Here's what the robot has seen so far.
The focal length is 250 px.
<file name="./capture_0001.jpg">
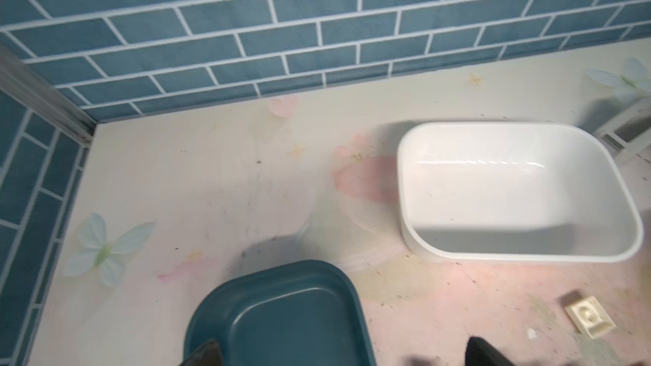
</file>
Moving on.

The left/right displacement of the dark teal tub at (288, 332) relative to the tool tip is 0.058 meters to the left.
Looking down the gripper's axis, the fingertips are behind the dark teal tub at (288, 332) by 0.133 meters.
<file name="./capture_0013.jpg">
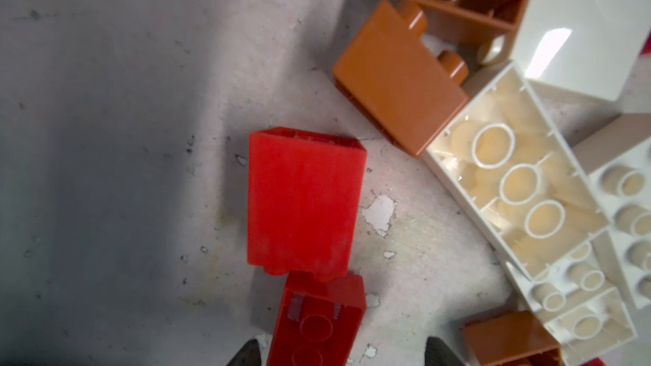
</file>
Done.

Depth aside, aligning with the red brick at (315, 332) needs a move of 0.009 meters to the left and 0.005 meters up.
